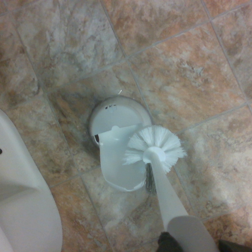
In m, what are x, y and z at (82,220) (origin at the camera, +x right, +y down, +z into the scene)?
(-0.097, 0.211, 0.711)

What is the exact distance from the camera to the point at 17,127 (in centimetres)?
71.0

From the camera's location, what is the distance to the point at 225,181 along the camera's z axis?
0.701 meters

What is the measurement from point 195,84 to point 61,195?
1.261ft

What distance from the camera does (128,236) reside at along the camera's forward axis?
0.710 metres

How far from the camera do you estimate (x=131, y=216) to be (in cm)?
70.9

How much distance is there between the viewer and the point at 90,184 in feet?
2.325

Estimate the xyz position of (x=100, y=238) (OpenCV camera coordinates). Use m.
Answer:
(-0.056, 0.250, 0.711)

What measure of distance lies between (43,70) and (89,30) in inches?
5.28

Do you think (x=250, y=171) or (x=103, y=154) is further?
(x=250, y=171)

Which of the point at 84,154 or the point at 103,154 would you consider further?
the point at 84,154

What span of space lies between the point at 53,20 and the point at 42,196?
38.7 cm

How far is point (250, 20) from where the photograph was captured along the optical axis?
0.698 m

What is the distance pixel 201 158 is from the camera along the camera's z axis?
0.701m

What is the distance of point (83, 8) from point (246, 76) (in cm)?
38.3

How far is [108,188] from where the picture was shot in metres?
0.708
